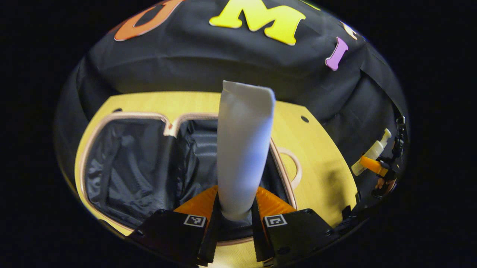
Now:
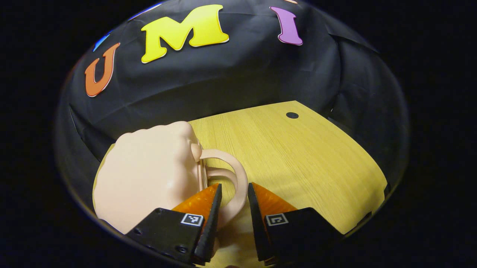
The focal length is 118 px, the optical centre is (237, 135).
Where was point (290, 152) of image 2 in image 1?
[304, 145]
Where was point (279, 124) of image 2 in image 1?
[296, 122]
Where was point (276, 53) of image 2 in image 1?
[315, 69]
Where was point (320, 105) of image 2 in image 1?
[319, 118]
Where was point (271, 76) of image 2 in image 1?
[301, 84]
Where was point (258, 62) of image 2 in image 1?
[300, 70]
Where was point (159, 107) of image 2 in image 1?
[201, 71]
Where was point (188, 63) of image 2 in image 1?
[254, 45]
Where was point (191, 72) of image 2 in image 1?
[251, 54]
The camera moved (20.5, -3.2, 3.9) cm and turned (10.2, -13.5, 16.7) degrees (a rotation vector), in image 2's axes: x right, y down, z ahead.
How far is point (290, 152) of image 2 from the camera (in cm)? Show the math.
Same point in image 1: (304, 145)
Lens distortion: too large to triangulate
Estimated depth: about 27.4 cm
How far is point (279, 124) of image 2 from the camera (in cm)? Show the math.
Same point in image 1: (296, 122)
Lens distortion: too large to triangulate
Estimated depth: about 37.8 cm
